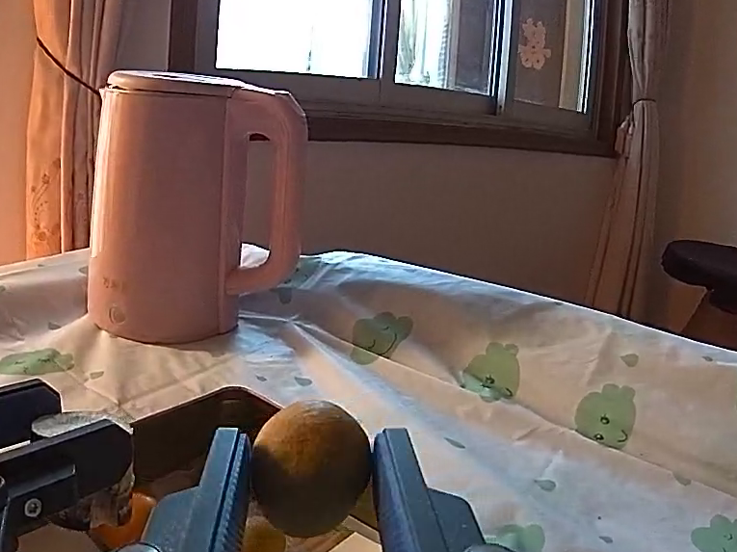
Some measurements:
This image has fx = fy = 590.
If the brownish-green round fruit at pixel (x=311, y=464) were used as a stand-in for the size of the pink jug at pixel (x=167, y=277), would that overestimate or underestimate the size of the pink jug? underestimate
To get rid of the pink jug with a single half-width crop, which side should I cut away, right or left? left
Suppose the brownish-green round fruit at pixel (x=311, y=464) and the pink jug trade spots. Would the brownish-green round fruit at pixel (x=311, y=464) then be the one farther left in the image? yes
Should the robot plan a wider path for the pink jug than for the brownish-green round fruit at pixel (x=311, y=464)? yes
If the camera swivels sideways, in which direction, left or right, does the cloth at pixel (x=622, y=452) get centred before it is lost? right
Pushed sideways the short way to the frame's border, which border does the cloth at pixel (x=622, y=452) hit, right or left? right
